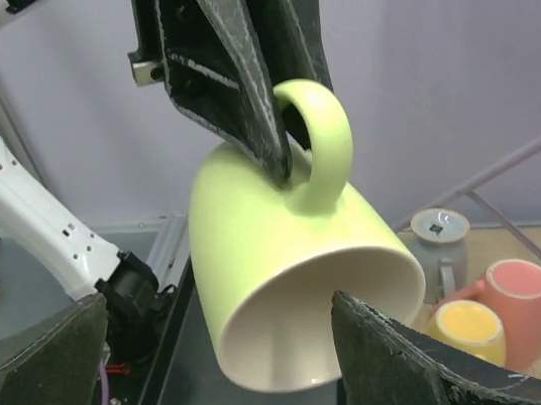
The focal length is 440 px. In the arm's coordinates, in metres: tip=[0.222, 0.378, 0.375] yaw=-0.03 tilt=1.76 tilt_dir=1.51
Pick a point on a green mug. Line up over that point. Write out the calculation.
Green mug: at (294, 242)
Spot straight below the gripper: (215, 325)
Offset right in the picture ≈ 0.030 m
Offset up in the picture ≈ 0.008 m
Picture right, in the arm's axes = (cos(yaw), sin(yaw)) = (cos(-0.03), sin(-0.03)) = (1.000, -0.030)
Picture up, in the arm's axes = (-sin(yaw), cos(yaw)) = (0.030, 1.000)
Move = offset right × picture right + offset up × picture up = 0.030 × (1.000, -0.030) + 0.008 × (0.030, 1.000) = (0.030, 0.007) m
New position = tip + move = (0.222, 0.378) + (0.030, 0.007) = (0.252, 0.385) m
Length of the move = √(0.030² + 0.007²) = 0.031 m
Lined up before the move (within 0.02 m)? 0.031 ≥ 0.02, so no
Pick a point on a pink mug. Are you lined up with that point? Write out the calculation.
Pink mug: at (514, 289)
Spot straight below the gripper: (215, 325)
Offset right in the picture ≈ 0.257 m
Offset up in the picture ≈ 0.221 m
Picture right, in the arm's axes = (cos(yaw), sin(yaw)) = (cos(-0.03), sin(-0.03)) = (1.000, -0.030)
Picture up, in the arm's axes = (-sin(yaw), cos(yaw)) = (0.030, 1.000)
Move = offset right × picture right + offset up × picture up = 0.257 × (1.000, -0.030) + 0.221 × (0.030, 1.000) = (0.264, 0.213) m
New position = tip + move = (0.222, 0.378) + (0.264, 0.213) = (0.486, 0.591) m
Length of the move = √(0.264² + 0.213²) = 0.339 m
Lined up (within 0.02 m)? 0.339 ≥ 0.02, so no
